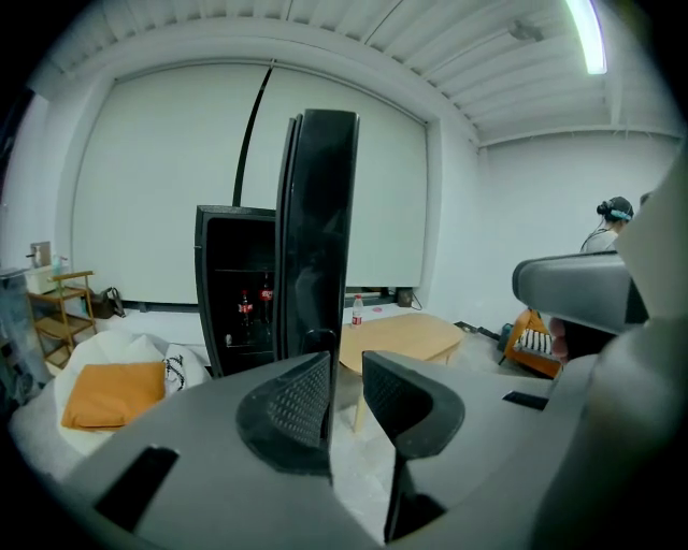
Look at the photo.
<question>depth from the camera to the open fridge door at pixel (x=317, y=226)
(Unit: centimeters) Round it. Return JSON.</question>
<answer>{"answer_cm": 10}</answer>
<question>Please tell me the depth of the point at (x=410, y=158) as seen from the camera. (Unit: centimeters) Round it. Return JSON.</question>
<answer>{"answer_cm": 137}</answer>
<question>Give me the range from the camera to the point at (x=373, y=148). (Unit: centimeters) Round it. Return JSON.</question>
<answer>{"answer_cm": 121}</answer>
